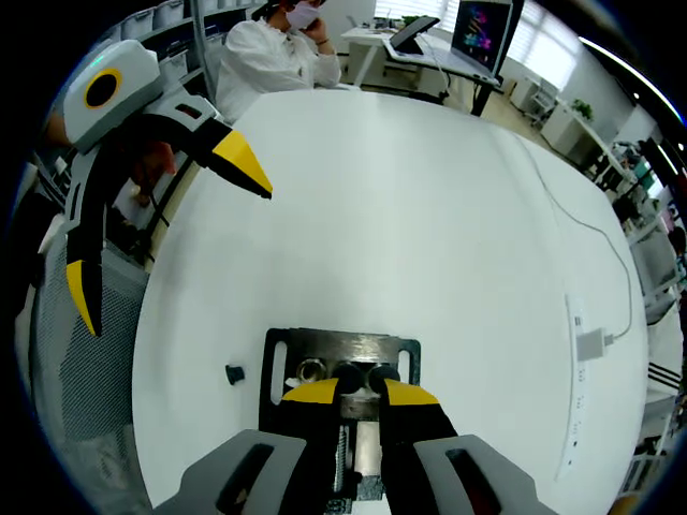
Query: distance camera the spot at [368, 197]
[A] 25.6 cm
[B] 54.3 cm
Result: A
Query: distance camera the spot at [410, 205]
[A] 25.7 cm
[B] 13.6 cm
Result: A
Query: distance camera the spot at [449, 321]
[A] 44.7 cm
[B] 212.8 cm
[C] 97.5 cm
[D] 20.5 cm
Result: D
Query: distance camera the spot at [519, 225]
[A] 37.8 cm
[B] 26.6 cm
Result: B
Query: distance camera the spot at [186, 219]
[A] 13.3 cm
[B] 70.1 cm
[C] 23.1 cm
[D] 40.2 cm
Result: C
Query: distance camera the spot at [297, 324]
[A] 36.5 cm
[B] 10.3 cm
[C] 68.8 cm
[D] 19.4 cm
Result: D
